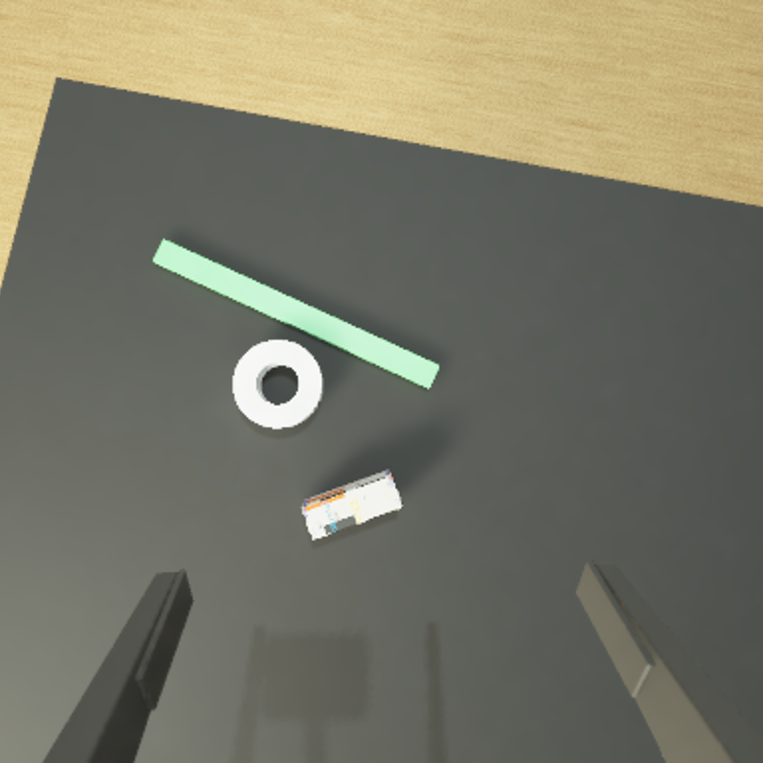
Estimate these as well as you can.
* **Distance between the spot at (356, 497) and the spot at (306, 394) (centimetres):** 8.3 centimetres
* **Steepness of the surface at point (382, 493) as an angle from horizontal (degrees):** 1 degree
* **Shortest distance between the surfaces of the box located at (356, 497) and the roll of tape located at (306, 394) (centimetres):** 5.7 centimetres
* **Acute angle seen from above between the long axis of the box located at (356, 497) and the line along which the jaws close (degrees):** 19 degrees
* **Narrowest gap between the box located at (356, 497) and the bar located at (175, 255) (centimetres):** 7.1 centimetres
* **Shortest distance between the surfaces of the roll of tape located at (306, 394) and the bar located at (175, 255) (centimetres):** 1.4 centimetres
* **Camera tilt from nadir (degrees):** 7 degrees
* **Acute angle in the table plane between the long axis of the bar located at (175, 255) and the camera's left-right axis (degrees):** 24 degrees
